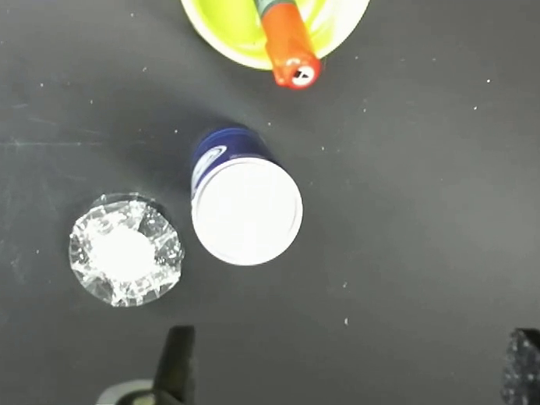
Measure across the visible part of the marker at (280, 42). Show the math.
Real span ≈ 1.9 cm
Opposite edges: (265, 47), (309, 34)
Apparent span = √((309 − 265)² + (47 − 34)²) = 46 px
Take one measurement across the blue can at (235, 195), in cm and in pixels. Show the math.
Real span ≈ 5.2 cm
Opposite edges: (191, 195), (301, 195)
Apparent span = 301 − 191 = 110 px
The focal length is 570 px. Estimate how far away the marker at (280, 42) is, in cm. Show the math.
Depth = focal length × real span / apparent span = 570 × 1.9 / 46 = 23.5 cm
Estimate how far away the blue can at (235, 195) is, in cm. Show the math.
Depth = focal length × real span / apparent span = 570 × 5.2 / 110 = 26.9 cm
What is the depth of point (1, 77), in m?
0.335
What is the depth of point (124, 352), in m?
0.416
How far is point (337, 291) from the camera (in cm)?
41.4
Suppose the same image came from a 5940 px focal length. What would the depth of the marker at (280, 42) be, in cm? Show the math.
Depth = focal length × real span / apparent span = 5940 × 1.9 / 46 = 245.3 cm
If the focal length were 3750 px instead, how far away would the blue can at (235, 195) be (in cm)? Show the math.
Depth = focal length × real span / apparent span = 3750 × 5.2 / 110 = 177.3 cm
